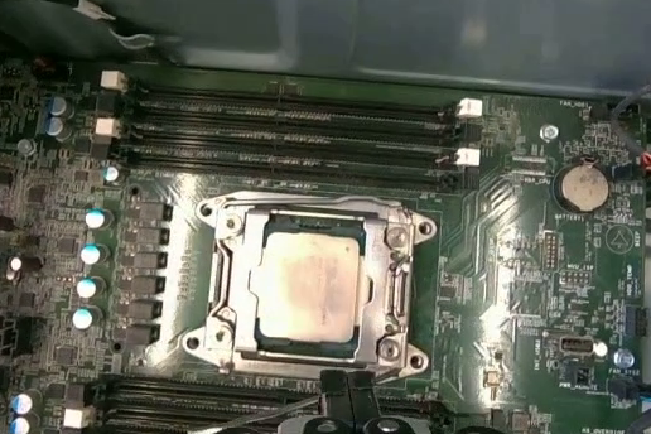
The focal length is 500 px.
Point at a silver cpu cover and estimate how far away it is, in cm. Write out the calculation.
Pixel: (310, 297)
Opposite edges: (211, 280), (410, 291)
Apparent size = sqrt((410 - 211)^2 + (291 - 280)^2) = 199 px
True size: about 8.2 cm
Depth = focal length * true size / apparent size = 500 * 8.2 / 199 = 20.6 cm
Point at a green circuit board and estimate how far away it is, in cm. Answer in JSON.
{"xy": [521, 274], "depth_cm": 21.3}
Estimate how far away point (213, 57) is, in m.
0.218
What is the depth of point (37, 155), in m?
0.217
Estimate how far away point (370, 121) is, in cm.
21.8
